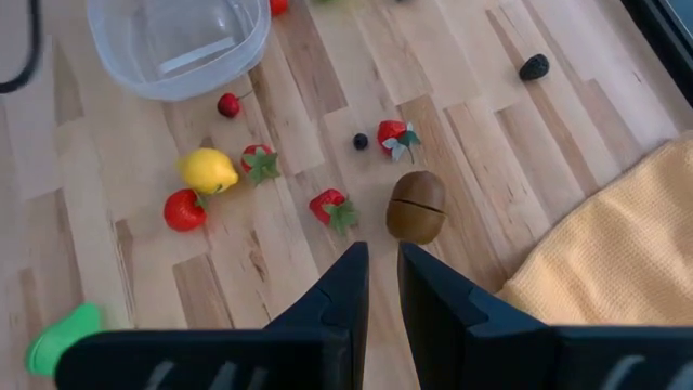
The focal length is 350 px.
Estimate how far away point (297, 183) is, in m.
0.353
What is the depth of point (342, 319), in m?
0.061
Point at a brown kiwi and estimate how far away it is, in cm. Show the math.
Pixel: (415, 218)
Edge pixels: (388, 208), (442, 208)
Size in pixels = 442 − 388 = 54 px
Physical size ≈ 4.6 cm
Depth = focal length × physical size / size in pixels = 350 × 4.6 / 54 = 29.8 cm
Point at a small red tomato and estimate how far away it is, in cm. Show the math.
Pixel: (184, 210)
Edge pixels: (174, 193), (192, 228)
Size in pixels = √((192 − 174)² + (228 − 193)²) = 39 px
Physical size ≈ 3.7 cm
Depth = focal length × physical size / size in pixels = 350 × 3.7 / 39 = 33.2 cm
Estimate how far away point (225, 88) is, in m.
0.378
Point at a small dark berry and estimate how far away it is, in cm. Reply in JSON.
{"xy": [360, 139], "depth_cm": 34.8}
